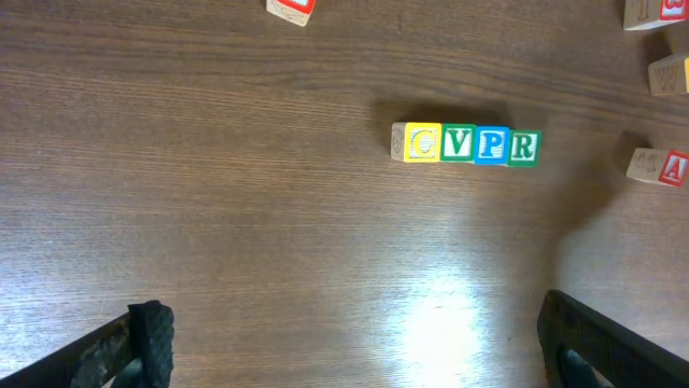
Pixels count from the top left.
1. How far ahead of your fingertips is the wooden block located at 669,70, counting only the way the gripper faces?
About 26.7 cm.
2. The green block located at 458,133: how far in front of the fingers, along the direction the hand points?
About 19.6 cm.
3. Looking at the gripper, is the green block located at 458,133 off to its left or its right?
Right.
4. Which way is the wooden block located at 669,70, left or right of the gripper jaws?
Right.
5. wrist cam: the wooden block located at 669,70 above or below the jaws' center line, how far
3.4 cm up.
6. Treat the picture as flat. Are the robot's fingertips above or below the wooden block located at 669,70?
Below.
